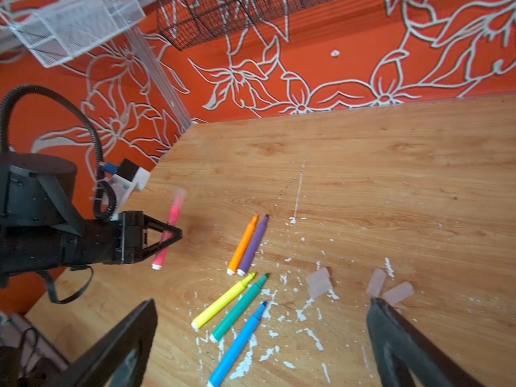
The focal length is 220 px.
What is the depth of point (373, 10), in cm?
49.3
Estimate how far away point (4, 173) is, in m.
0.230
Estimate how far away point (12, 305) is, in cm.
52.5
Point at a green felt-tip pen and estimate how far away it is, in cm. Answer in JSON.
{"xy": [242, 304], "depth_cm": 35.5}
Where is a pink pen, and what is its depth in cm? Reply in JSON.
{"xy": [167, 236], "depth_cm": 39.0}
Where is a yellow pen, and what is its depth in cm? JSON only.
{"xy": [202, 318], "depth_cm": 36.0}
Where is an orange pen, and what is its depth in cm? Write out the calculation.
Pixel: (249, 232)
Opposite edges: (229, 274), (257, 214)
Apparent size = √((257 − 229)² + (274 − 214)²) = 66 px
Physical size ≈ 12.4 cm
Depth = focal length × physical size ÷ apparent size = 220 × 12.4 ÷ 66 = 41.3 cm
